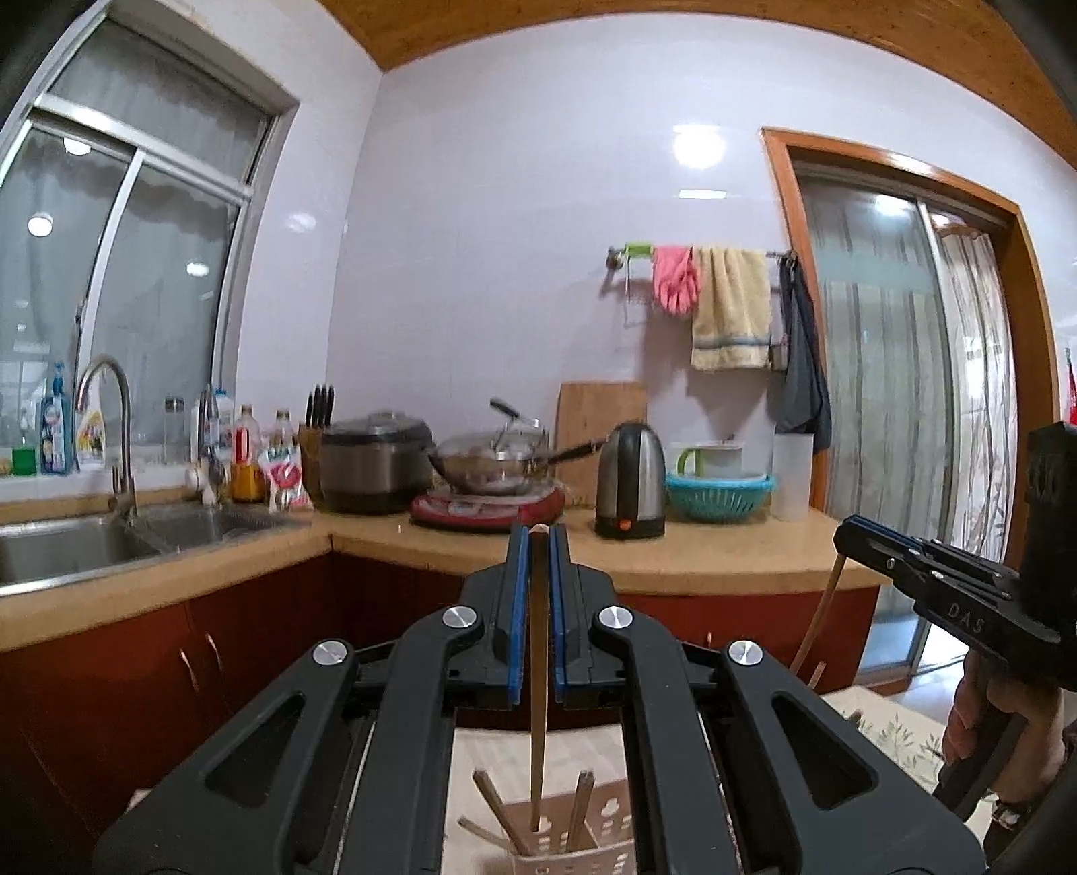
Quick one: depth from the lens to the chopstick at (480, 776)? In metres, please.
Roughly 0.145 m
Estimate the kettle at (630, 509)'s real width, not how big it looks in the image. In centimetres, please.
Roughly 13.3 cm
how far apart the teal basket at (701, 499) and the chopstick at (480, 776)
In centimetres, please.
Roughly 82.9 cm
